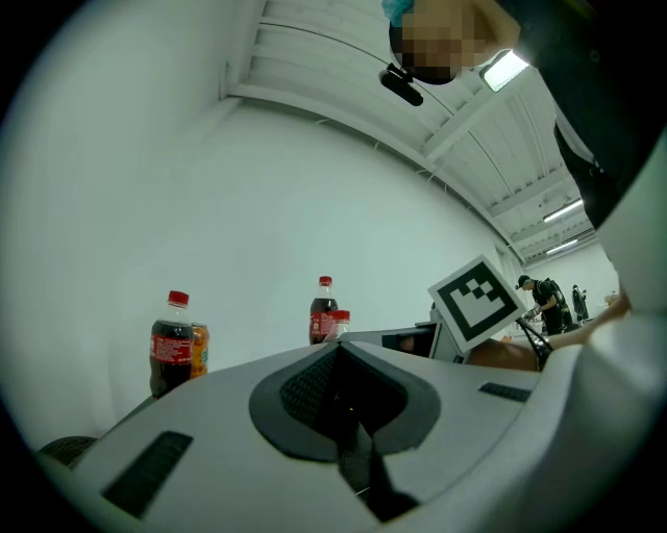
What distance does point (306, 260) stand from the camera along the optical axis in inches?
27.86

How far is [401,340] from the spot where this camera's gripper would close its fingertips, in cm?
7.2

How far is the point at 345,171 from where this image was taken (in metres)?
1.021

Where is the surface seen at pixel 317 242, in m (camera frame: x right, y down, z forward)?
(-0.092, -0.108, 0.759)

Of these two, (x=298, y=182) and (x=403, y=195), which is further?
(x=403, y=195)

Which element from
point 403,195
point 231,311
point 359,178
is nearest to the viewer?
point 231,311

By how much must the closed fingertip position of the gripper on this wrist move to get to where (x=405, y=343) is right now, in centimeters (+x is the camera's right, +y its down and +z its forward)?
(6.2, 2.6, 3.1)

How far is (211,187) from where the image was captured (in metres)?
0.607

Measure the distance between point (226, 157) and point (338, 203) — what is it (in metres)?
0.709

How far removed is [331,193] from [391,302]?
0.721m

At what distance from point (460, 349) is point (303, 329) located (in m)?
0.592

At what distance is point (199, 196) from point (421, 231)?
1.443 meters

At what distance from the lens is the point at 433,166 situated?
1.383 meters

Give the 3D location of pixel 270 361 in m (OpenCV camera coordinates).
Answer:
(-0.037, 0.055, 0.076)

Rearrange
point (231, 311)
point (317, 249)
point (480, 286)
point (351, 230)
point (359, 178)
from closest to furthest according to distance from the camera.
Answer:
point (480, 286), point (231, 311), point (317, 249), point (351, 230), point (359, 178)

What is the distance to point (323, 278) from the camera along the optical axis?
35.3 centimetres

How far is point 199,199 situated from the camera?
1.864ft

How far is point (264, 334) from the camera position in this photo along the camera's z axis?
1.766 ft

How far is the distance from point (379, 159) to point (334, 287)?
1.276m

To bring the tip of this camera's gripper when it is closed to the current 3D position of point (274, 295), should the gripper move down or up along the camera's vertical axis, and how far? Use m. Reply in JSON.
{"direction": "down", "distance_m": 0.071}

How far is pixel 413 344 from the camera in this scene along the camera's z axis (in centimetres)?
13.7

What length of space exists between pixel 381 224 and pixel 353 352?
99.0cm

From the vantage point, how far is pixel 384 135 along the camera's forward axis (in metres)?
1.165

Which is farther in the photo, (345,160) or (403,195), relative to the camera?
(403,195)

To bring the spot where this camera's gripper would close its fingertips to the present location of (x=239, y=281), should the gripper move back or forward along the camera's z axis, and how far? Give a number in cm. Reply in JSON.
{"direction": "forward", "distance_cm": 45.2}

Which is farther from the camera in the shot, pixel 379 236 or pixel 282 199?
pixel 379 236

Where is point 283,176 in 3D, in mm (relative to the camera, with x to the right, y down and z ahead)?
(-296, -498, 803)
